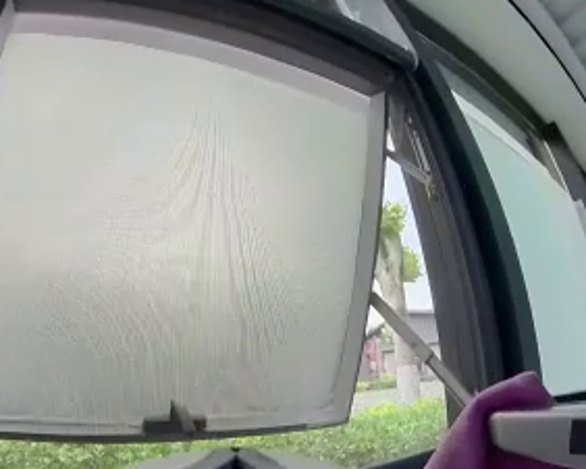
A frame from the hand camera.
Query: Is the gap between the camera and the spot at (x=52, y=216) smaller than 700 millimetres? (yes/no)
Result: yes
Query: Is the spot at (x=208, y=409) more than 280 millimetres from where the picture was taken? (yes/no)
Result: yes
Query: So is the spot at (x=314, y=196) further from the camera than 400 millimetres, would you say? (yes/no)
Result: yes
